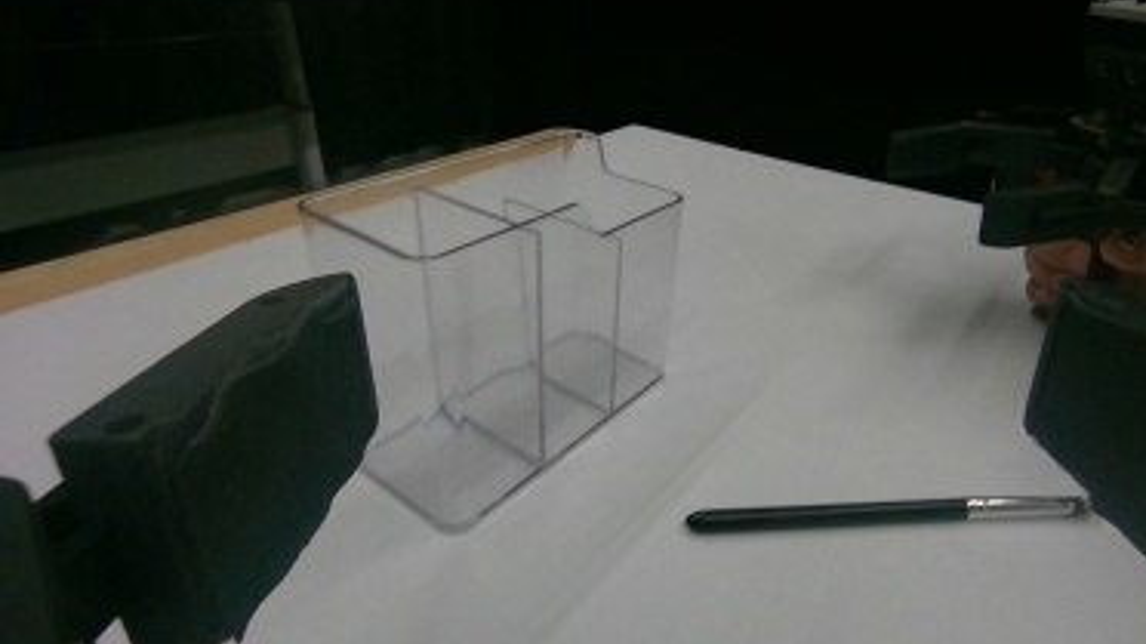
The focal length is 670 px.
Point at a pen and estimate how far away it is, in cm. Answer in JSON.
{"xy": [879, 513], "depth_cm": 23.8}
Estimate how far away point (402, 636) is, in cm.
19.0
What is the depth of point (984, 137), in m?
0.35
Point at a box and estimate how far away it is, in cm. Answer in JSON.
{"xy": [494, 312], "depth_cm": 19.8}
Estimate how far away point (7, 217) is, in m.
1.26
